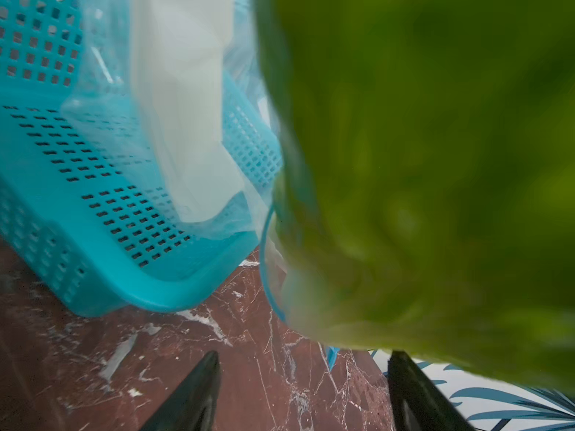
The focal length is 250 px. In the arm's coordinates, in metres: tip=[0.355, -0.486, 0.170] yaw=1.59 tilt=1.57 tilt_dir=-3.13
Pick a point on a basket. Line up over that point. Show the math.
Basket: at (84, 225)
Going straight down, the gripper lands at: (304, 358)
Error right in the image ≈ -0.090 m
Error up in the image ≈ 0.030 m
Image right, in the arm's axes = (cos(yaw), sin(yaw)) = (cos(1.59), sin(1.59)) = (-0.019, 1.000)
Image up, in the arm's axes = (-sin(yaw), cos(yaw)) = (-1.000, -0.019)
Move = error right · image right + error up · image up = -0.090 · (-0.019, 1.000) + 0.030 · (-1.000, -0.019) = (-0.028, -0.091) m
Target = tip + move = (0.355, -0.486) + (-0.028, -0.091) = (0.327, -0.577) m
Length of the move = √((-0.028)² + (-0.091)²) = 0.095 m
Lined up to begin with (within 0.02 m)? 0.095 ≥ 0.02, so no
